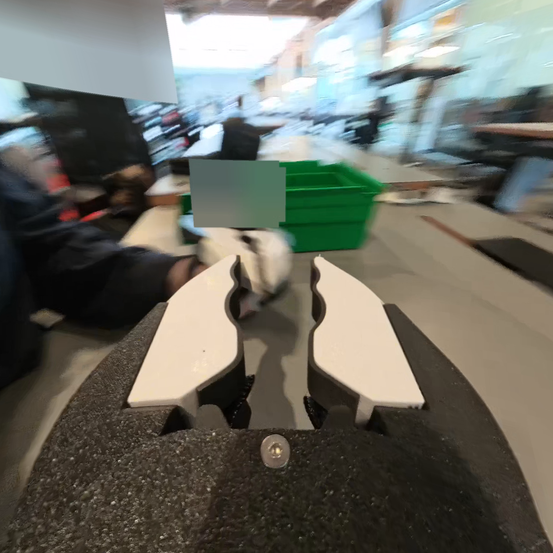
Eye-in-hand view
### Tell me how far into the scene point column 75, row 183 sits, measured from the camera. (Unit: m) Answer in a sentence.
The camera sees point column 75, row 183 at a depth of 1.065 meters.

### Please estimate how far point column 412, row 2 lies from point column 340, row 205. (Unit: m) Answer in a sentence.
A straight line from point column 412, row 2 to point column 340, row 205 would be 6.612 meters long.

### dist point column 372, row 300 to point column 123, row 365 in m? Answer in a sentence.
Measured in 3D, the distance from point column 372, row 300 to point column 123, row 365 is 0.084 meters.

